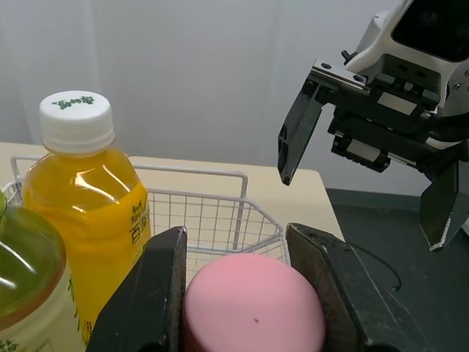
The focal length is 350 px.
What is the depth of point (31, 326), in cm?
13.1
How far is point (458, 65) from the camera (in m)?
0.174
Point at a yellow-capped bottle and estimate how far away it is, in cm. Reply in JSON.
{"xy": [85, 188], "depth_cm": 16.3}
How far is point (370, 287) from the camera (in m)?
0.066
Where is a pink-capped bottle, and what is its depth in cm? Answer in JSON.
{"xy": [254, 317], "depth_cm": 7.2}
